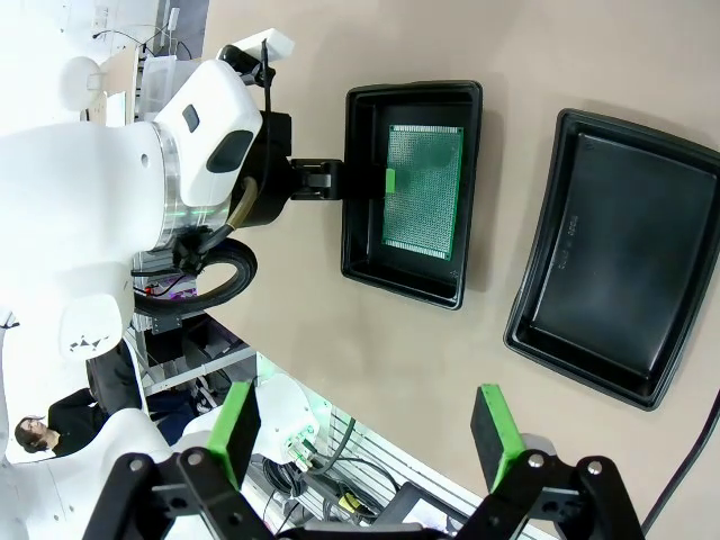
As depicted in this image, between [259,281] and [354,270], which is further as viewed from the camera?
[259,281]

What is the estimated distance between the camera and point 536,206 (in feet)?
0.980

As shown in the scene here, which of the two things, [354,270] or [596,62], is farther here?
[354,270]

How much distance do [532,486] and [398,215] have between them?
32.8 cm

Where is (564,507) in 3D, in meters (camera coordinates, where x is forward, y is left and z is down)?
(0.084, -0.054, 0.060)

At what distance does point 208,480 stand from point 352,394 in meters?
0.423

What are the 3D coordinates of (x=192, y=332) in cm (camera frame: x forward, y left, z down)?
(249.9, 109.8, 34.6)

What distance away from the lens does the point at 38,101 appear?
6.530 ft

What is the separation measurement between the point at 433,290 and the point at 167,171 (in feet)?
0.793

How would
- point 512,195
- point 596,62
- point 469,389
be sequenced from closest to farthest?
point 596,62
point 512,195
point 469,389

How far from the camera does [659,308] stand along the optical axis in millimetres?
243

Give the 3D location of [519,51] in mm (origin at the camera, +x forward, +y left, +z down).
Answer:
(273, -131, -187)

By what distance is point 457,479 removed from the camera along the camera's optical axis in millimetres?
407

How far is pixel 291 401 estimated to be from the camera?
2.572 ft

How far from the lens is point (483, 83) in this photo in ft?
0.989

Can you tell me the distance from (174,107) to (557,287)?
1.026 feet

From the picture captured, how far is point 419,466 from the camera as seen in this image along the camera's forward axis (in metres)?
0.635

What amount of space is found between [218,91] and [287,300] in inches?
14.19

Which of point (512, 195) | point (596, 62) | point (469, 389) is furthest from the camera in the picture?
point (469, 389)

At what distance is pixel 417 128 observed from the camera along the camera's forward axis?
13.92 inches

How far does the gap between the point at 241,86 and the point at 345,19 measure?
238 millimetres

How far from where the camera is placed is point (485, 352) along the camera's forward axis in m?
0.357

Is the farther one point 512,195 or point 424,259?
point 424,259
